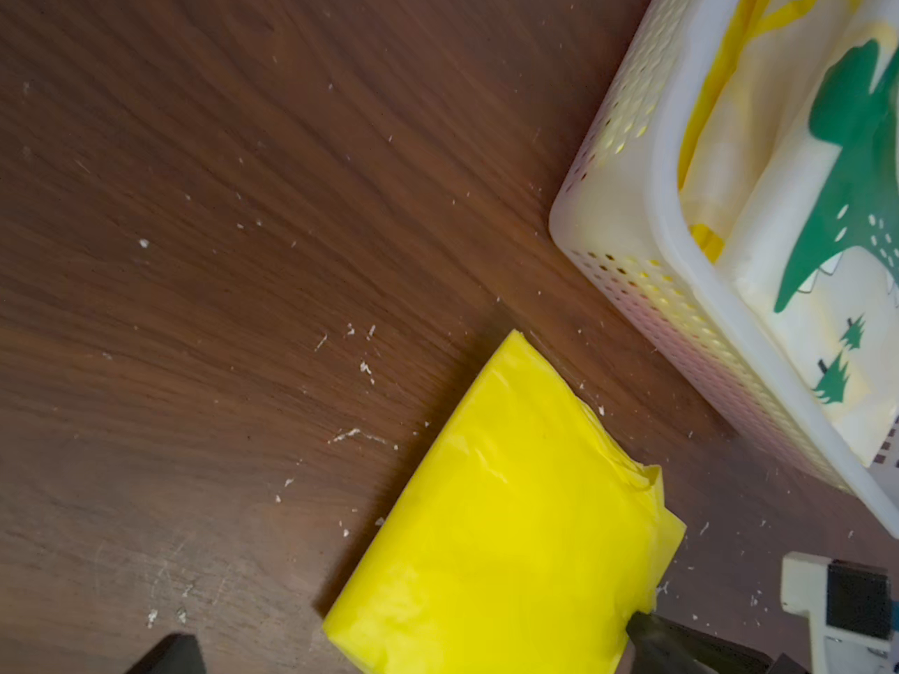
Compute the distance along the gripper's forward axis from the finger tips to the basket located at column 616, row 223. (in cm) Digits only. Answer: 14.4
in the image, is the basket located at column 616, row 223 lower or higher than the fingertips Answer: higher
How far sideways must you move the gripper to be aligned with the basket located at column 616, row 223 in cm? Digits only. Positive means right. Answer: 8.5
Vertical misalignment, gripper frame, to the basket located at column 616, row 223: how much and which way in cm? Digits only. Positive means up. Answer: 5.1
